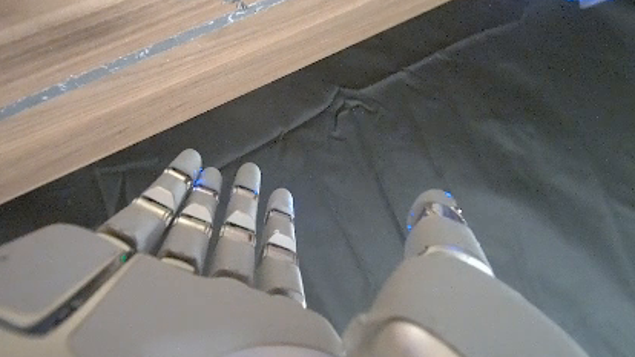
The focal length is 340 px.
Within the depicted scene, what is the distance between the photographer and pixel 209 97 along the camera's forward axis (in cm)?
45.8

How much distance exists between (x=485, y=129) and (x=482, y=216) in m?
0.143

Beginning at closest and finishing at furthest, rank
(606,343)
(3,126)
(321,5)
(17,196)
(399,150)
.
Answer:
(3,126)
(321,5)
(17,196)
(399,150)
(606,343)

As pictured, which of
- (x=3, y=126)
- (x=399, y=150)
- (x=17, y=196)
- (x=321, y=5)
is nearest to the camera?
(x=3, y=126)

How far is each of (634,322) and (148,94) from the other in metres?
0.923

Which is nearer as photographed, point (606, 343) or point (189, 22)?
point (189, 22)

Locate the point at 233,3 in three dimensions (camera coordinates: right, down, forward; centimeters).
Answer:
(-6.7, -12.6, 26.6)

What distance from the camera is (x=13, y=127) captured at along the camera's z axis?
0.248 m

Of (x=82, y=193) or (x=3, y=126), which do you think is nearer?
(x=3, y=126)

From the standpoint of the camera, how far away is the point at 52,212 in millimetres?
441

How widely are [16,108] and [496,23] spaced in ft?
2.419

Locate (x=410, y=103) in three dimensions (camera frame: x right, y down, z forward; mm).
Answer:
(151, -117, 626)

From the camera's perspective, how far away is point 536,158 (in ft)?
2.278

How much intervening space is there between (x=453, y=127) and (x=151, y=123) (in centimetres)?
50.1

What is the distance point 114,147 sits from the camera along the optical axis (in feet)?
1.463

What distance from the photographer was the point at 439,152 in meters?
0.637

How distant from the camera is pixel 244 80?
1.545 ft

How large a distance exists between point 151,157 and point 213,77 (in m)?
0.178

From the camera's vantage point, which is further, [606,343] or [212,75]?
[606,343]

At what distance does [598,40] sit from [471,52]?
269mm

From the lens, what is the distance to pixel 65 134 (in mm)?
315

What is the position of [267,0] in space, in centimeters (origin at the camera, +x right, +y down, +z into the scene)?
(-4.4, -13.8, 29.2)

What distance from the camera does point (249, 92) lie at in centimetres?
53.7
